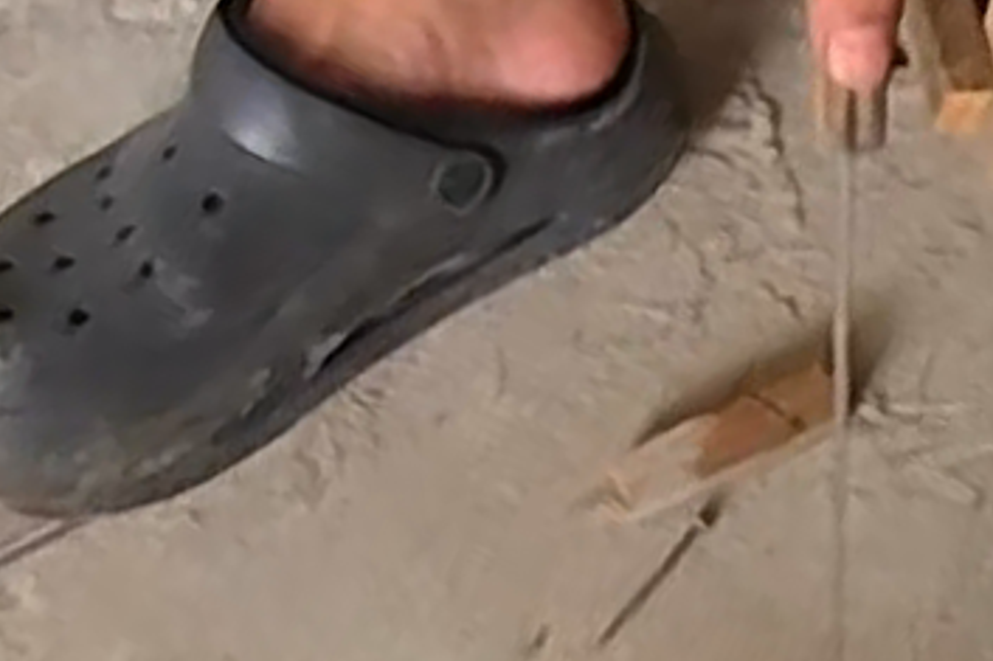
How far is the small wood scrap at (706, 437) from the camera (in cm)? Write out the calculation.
Endpoints: (603, 508), (833, 376)
Real size ~ 8.8 cm
Size in the image = sqrt((833 - 603)**2 + (508 - 376)**2) = 265 px
Focal length ~ 1830 px
Distance from the camera = focal length * real size / size in the image = 1830 * 8.8 / 265 = 60.8 cm
